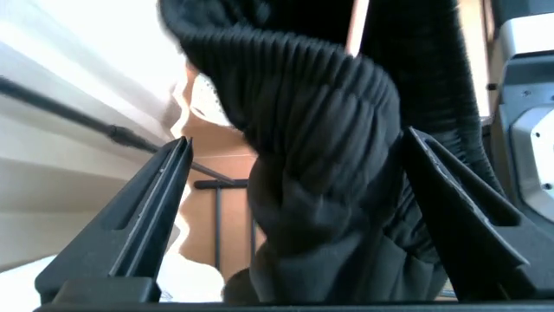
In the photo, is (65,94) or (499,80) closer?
(499,80)

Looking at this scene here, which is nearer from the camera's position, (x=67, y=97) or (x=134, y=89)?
(x=67, y=97)

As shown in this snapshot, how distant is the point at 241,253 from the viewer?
127.0 cm

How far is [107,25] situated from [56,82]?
304mm

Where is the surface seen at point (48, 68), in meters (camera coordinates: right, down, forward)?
(-0.561, -0.215, 0.702)

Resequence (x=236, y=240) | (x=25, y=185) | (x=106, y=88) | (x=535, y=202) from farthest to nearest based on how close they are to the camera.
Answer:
(x=236, y=240)
(x=106, y=88)
(x=25, y=185)
(x=535, y=202)

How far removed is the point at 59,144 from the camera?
72.0 centimetres

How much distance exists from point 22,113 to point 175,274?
0.548 metres

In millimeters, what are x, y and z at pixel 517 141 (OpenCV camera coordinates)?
(308, -16, 353)

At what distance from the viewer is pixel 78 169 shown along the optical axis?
30.52 inches

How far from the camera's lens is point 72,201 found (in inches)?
30.00

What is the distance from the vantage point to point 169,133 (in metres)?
1.295

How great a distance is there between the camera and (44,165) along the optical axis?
0.678 m

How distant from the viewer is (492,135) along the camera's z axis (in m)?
0.405

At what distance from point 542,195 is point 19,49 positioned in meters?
0.980

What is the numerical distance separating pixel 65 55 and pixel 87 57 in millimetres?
78

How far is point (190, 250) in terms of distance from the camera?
1.323 m

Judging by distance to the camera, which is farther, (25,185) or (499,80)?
(25,185)

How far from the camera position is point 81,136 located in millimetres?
795

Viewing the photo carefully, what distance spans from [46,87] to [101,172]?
0.281 metres

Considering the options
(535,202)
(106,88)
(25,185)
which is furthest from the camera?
(106,88)

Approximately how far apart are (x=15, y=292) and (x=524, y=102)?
0.855 metres

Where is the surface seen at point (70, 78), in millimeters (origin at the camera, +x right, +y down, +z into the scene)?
(-553, -207, 767)
